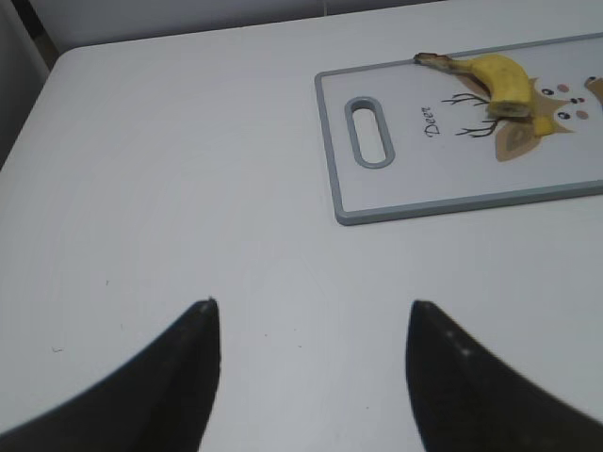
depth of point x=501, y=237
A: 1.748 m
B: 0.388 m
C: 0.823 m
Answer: B: 0.388 m
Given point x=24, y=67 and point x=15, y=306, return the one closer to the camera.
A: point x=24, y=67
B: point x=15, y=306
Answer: B: point x=15, y=306
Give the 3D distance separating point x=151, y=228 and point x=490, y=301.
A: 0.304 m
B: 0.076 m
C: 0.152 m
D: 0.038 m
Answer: A: 0.304 m
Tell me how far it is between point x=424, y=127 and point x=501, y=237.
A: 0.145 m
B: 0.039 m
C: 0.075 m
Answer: A: 0.145 m
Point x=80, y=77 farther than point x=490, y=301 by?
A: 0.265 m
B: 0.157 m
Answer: A: 0.265 m
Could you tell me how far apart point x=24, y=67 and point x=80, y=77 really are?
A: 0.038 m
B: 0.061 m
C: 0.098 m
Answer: C: 0.098 m
